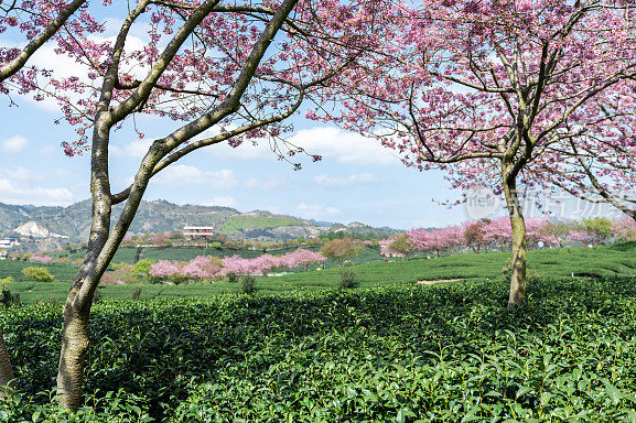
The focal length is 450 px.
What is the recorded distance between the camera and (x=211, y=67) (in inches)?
308

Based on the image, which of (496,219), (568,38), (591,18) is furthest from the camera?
(496,219)

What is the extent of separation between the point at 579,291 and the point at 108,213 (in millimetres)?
10460

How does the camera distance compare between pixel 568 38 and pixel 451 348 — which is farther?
pixel 568 38

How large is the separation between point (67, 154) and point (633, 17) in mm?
10120

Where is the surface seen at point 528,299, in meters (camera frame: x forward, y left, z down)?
(9.87, -4.26, 1.79)

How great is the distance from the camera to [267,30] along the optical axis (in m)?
5.19

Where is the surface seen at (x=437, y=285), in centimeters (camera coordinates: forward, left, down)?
(1340, -332, 211)

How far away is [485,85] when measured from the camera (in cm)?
1086

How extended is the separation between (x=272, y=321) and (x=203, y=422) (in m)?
3.47

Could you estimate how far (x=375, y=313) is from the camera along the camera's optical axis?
7901 millimetres

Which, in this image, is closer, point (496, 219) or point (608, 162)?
point (608, 162)

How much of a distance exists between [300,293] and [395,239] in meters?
36.7

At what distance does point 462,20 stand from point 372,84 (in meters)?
1.82

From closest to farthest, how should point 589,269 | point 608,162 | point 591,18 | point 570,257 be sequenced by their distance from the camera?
point 591,18
point 608,162
point 589,269
point 570,257

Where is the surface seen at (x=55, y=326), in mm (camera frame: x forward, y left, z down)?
(7184, 4377, 1922)

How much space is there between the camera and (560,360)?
4.54 meters

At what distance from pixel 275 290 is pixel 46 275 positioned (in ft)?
59.6

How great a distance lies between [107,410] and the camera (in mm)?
3808

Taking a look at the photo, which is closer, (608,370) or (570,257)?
(608,370)

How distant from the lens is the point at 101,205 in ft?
16.2

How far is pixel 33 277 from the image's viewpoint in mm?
27742

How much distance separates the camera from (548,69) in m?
8.27
